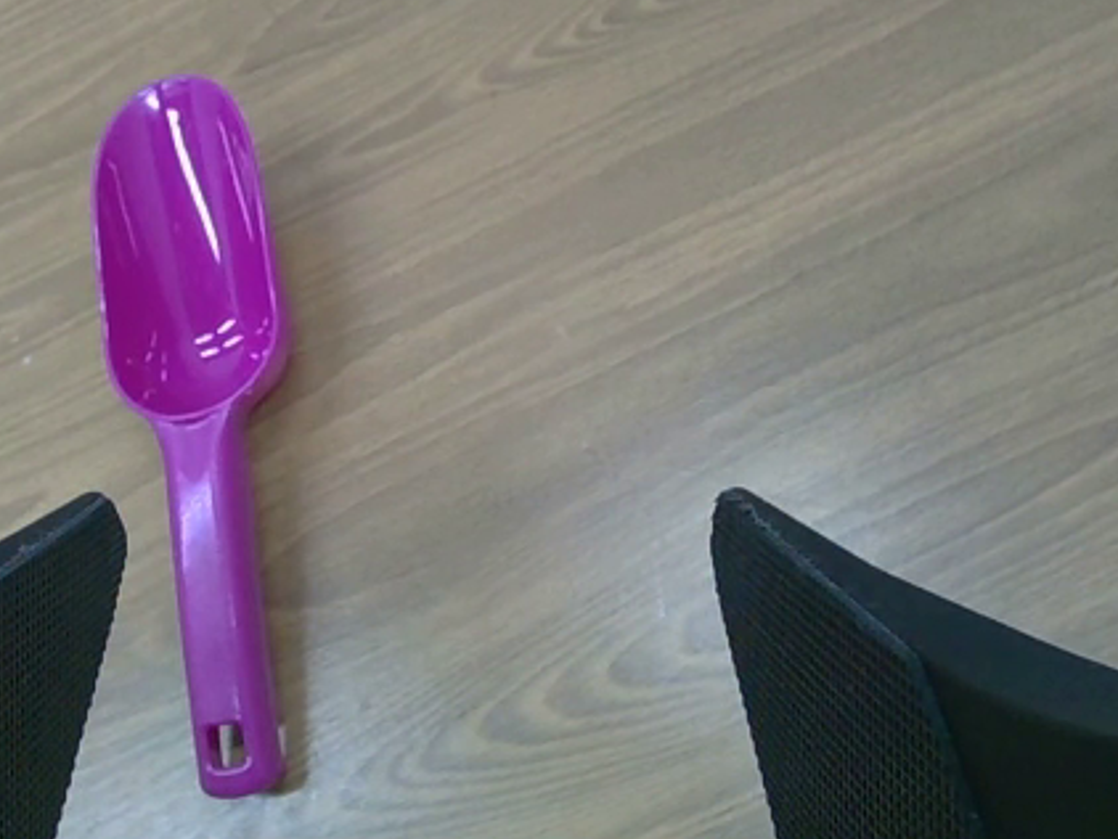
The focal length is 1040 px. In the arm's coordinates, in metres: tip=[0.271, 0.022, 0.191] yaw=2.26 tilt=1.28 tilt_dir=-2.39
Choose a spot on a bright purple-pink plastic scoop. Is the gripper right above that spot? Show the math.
Bright purple-pink plastic scoop: pixel (194, 310)
Spot straight below the gripper: (562, 673)
Offset right in the picture ≈ -0.115 m
Offset up in the picture ≈ 0.120 m
Picture right, in the arm's axes = (cos(yaw), sin(yaw)) = (cos(2.26), sin(2.26)) = (-0.636, 0.772)
Picture up, in the arm's axes = (-sin(yaw), cos(yaw)) = (-0.772, -0.636)
Move = offset right * picture right + offset up * picture up = -0.115 * (-0.636, 0.772) + 0.120 * (-0.772, -0.636) = (-0.019, -0.165) m
Goal = tip + move = (0.271, 0.022) + (-0.019, -0.165) = (0.252, -0.143) m
Length of the move = sqrt((-0.019)^2 + (-0.165)^2) = 0.166 m
Lined up (within 0.02 m)? 0.166 >= 0.02, so no
